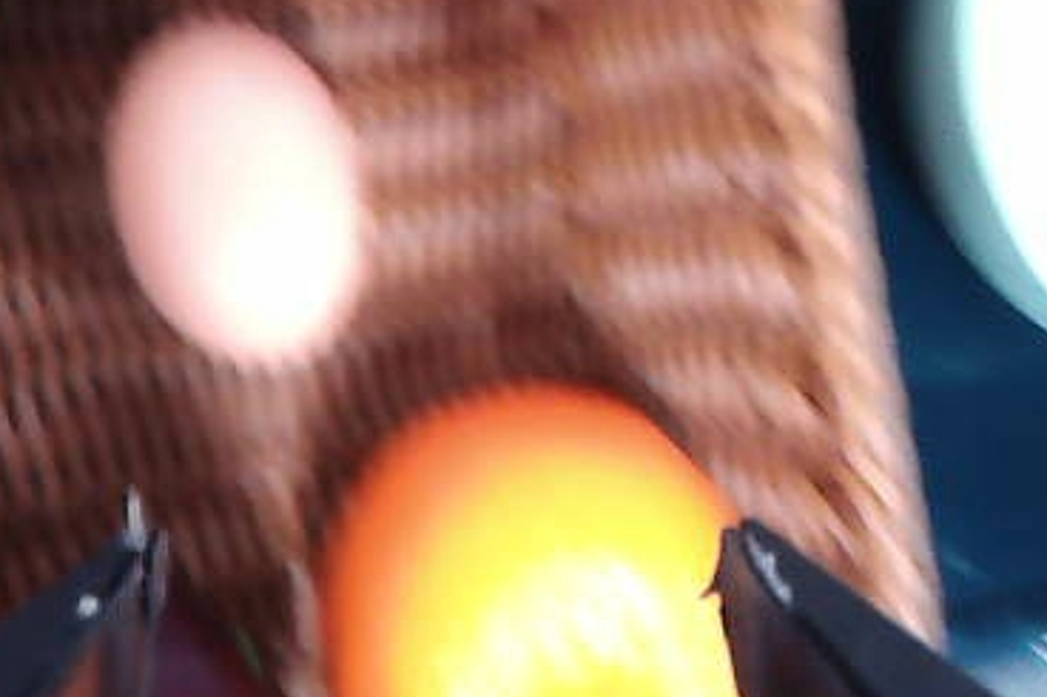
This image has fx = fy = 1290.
(1) Quick one: is the egg located at 231,143 under 60 millimeters wide? Reply YES or NO.
Solution: YES
(2) How big is the egg located at 231,143 along its longest side? (Unit: millimeters) Roughly is fine.
Solution: 60
(3) How far is the egg located at 231,143 away from the orange located at 522,632? (Unit: millimeters) Roughly is fine.
Solution: 92
